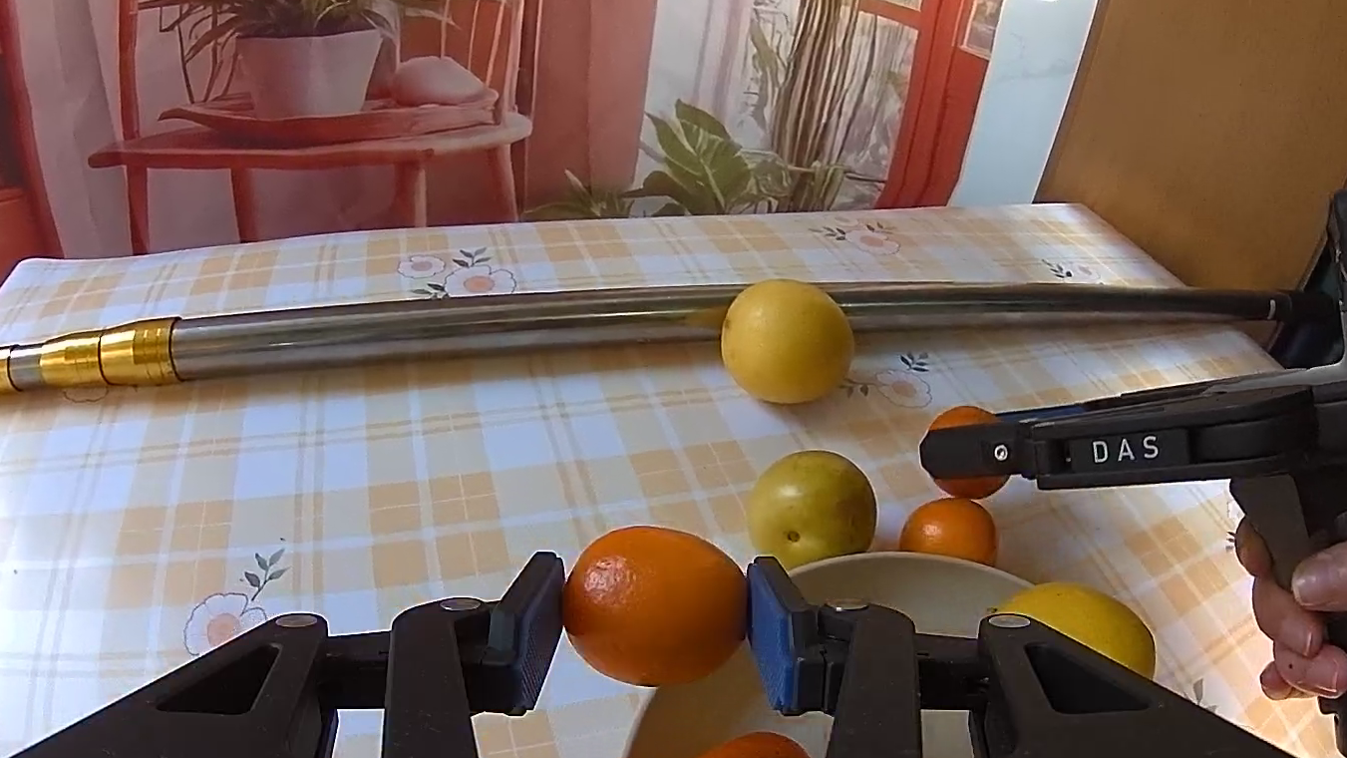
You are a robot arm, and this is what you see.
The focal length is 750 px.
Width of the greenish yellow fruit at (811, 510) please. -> about 4.5 cm
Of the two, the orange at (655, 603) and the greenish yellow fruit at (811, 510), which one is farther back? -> the greenish yellow fruit
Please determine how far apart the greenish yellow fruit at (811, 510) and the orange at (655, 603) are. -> about 12.6 cm
